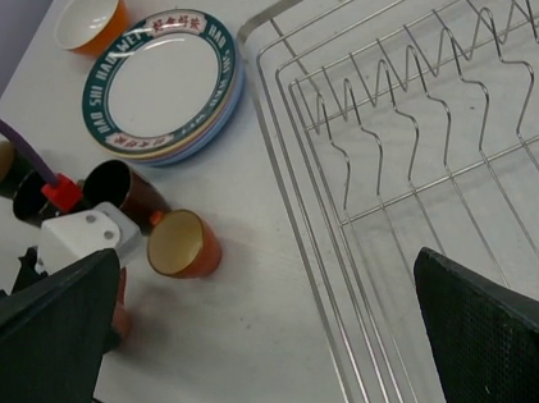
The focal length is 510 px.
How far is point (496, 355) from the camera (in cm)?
9.4
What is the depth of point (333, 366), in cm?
41.0
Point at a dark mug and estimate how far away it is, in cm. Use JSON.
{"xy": [113, 182], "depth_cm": 51.8}
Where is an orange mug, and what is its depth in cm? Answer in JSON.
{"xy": [185, 250], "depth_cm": 45.8}
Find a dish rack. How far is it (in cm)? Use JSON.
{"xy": [466, 109], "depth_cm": 44.7}
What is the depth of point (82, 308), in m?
0.118
